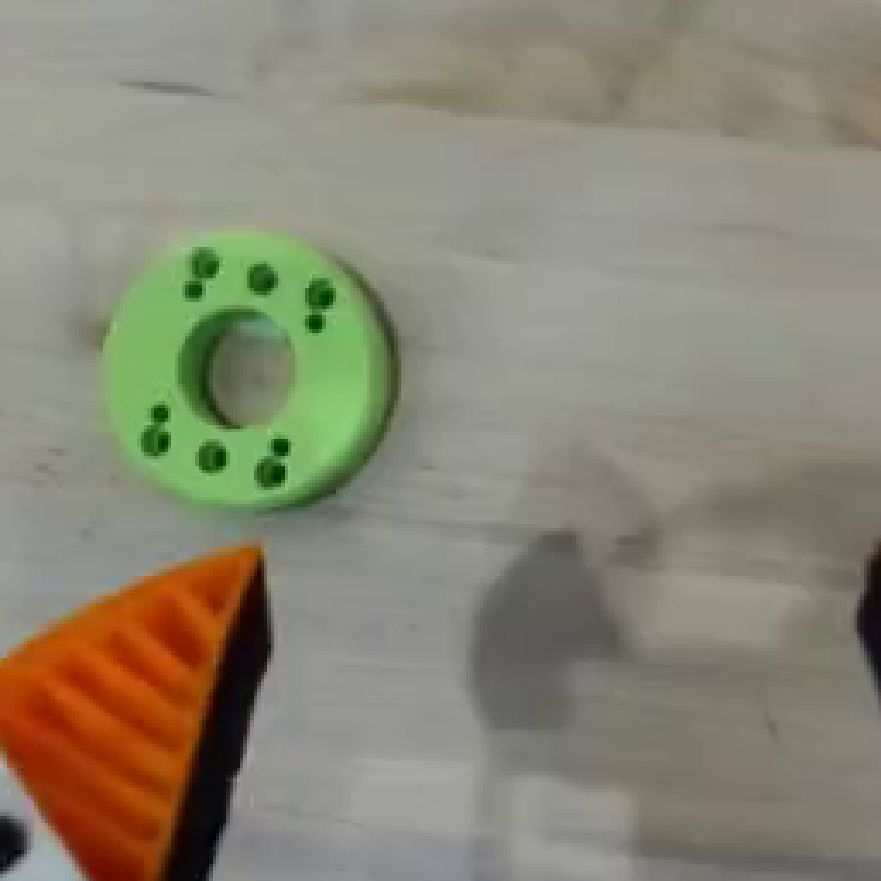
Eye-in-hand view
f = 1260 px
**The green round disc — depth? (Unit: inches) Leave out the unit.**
15.3

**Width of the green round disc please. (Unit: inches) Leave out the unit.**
3.6

